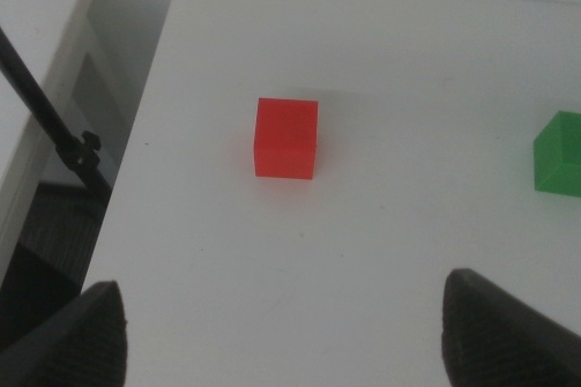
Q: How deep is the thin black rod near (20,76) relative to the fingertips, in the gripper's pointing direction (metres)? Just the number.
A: 0.312
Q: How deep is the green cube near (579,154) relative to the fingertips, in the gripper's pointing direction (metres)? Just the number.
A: 0.285
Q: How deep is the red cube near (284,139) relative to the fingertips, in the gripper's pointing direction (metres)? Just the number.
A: 0.297
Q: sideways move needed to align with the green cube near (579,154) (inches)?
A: 9.3 right
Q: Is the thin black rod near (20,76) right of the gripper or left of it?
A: left
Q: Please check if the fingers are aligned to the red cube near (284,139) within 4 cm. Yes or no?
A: no
